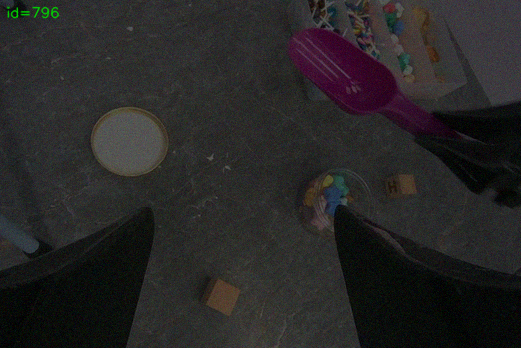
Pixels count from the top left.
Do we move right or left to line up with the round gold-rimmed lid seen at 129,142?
Left.
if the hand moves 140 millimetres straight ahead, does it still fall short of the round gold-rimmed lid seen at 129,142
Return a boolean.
True
